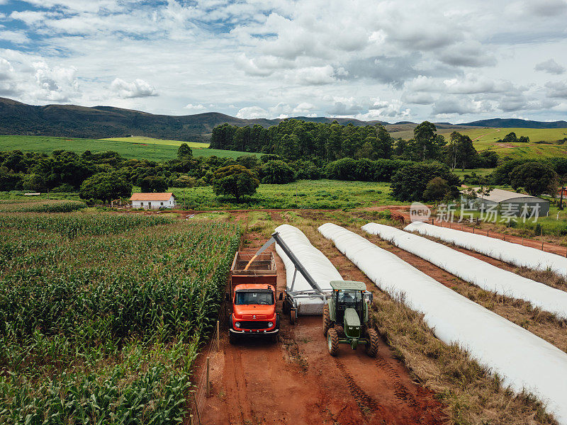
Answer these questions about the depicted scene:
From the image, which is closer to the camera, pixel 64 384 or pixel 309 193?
pixel 64 384

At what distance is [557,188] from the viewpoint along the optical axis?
46.9 m

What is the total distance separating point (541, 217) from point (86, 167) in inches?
2879

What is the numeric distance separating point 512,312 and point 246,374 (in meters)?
11.0

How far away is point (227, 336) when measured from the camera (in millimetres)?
13156

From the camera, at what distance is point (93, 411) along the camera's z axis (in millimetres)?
6840

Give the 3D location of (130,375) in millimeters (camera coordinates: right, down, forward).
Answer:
(-3648, 3885, 8148)

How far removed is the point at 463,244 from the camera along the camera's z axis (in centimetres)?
2531

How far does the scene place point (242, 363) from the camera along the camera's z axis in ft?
36.9

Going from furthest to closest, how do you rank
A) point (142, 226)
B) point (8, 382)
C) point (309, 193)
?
point (309, 193) → point (142, 226) → point (8, 382)

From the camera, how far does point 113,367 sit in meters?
8.86

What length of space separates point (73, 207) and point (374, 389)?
46.1 metres

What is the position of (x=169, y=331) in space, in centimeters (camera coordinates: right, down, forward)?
(-393, 408, 1172)

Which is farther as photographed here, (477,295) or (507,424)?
(477,295)

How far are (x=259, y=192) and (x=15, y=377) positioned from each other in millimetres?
57067

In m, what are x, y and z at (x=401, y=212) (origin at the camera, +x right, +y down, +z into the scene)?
(15.22, 0.05, 44.00)

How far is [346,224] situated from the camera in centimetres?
3578

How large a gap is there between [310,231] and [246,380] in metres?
22.0

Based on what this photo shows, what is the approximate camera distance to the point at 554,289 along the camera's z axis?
1457cm

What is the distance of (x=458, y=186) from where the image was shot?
55.2 metres

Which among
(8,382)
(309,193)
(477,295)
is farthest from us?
(309,193)

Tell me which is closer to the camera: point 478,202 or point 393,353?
point 393,353

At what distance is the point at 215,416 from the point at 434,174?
53.7m
